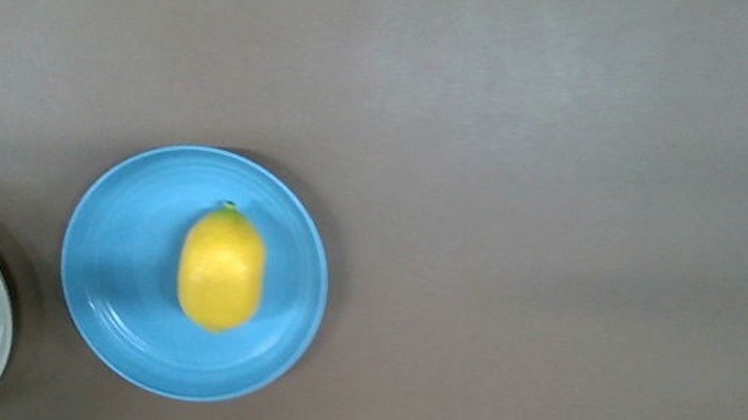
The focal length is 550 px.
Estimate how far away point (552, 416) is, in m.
0.453
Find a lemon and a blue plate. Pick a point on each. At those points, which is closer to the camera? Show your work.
Lemon: at (223, 254), depth ≈ 36.4 cm
Blue plate: at (128, 226), depth ≈ 41.4 cm
Depths: 36.4 < 41.4
Closer to the camera: lemon
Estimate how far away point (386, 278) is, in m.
0.430
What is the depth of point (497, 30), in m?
0.387
